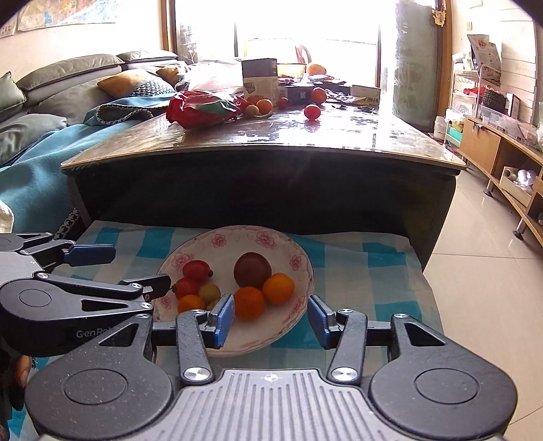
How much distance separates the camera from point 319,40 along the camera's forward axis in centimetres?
189.9

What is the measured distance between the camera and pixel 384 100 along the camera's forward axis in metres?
2.14

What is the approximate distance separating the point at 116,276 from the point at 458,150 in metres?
1.90

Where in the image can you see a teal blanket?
[33,163]

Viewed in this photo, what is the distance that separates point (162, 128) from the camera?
0.41 metres

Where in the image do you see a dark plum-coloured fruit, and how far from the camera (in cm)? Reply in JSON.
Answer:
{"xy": [252, 270], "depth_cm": 25.5}

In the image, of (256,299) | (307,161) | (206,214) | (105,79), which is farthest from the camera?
(105,79)

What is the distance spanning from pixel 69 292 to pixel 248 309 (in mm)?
161

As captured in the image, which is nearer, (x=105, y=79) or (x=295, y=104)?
(x=295, y=104)

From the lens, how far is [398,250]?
1.024 feet

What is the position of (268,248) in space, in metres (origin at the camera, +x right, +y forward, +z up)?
(-0.004, 0.311, -0.011)

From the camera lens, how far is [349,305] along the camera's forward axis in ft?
0.84

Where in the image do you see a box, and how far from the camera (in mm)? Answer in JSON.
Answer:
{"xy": [259, 80], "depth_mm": 503}

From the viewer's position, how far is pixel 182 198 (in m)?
0.34

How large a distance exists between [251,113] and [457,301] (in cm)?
70.5

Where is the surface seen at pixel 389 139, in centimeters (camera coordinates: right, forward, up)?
(15.5, 29.0, 13.2)

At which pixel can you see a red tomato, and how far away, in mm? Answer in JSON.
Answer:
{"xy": [312, 111], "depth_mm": 372}

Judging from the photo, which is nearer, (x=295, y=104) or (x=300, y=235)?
(x=300, y=235)

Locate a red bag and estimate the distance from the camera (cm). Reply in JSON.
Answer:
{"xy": [203, 109], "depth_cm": 31.9}

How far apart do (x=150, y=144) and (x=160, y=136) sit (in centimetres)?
4.5

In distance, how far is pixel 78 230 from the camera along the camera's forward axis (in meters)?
0.39

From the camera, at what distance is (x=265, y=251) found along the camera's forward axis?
311mm
